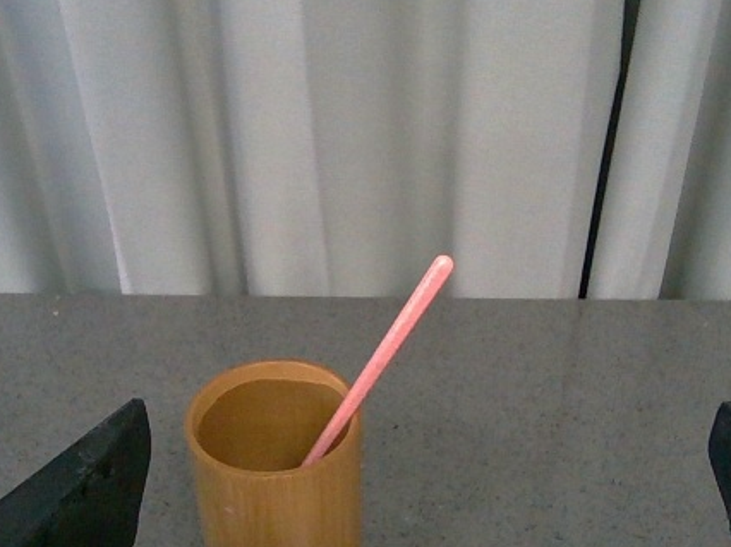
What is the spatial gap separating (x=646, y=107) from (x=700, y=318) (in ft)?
0.658

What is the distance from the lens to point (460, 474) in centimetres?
45.3

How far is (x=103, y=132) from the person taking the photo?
1.825 ft

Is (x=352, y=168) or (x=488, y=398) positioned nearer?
(x=488, y=398)

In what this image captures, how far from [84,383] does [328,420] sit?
0.919ft

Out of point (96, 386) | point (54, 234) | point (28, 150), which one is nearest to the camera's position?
point (96, 386)

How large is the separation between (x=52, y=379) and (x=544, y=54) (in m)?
0.463

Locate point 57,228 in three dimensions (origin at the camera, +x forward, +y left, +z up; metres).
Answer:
(0.677, 0.307, 0.044)

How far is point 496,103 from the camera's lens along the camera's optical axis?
545mm

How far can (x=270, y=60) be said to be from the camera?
1.715 ft

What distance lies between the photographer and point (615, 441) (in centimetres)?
48.0

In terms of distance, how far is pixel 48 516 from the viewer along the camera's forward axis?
7.4cm

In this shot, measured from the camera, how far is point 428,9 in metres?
0.539

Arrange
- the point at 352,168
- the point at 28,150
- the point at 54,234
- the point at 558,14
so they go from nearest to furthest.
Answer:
the point at 558,14
the point at 352,168
the point at 28,150
the point at 54,234

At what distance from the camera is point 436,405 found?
0.513 m

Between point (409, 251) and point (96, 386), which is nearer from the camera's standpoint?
point (96, 386)

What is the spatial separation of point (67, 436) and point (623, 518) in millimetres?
380

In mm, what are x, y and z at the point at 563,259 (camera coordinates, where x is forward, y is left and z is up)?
(624, -181, 12)

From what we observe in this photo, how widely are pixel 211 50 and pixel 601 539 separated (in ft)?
1.524

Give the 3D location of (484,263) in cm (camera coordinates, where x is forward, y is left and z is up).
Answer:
(62.9, -10.9, 0.9)

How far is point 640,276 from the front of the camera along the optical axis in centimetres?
63.2

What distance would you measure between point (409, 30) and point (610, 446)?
349mm

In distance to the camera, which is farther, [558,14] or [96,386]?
[96,386]
